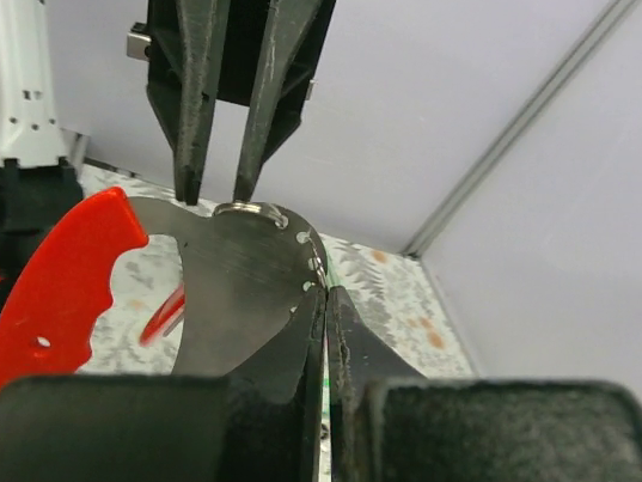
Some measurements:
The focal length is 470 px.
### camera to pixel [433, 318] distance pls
92.0 cm

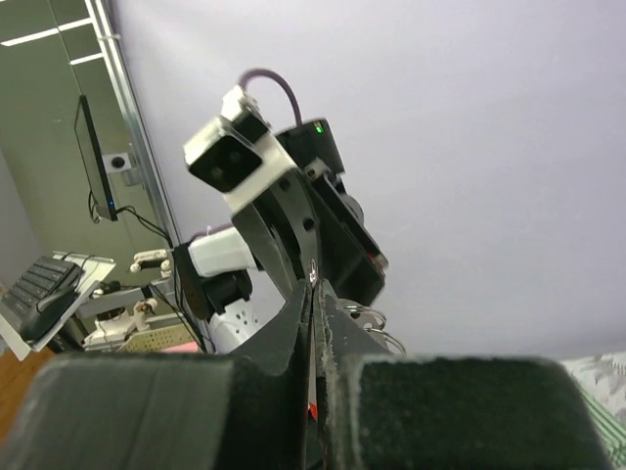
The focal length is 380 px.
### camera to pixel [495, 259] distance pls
79.4 cm

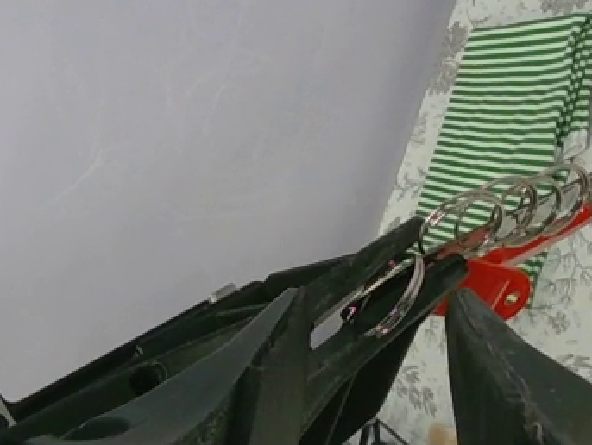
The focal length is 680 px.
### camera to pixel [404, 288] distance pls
16.7 cm

